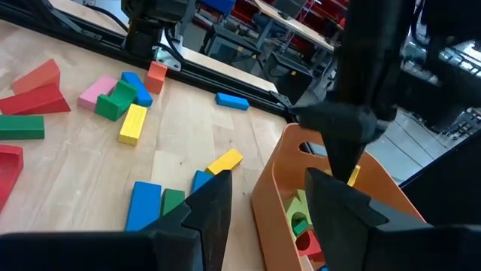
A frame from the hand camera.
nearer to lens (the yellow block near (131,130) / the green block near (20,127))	the green block
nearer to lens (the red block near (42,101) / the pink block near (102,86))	the red block
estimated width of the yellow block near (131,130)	24 millimetres
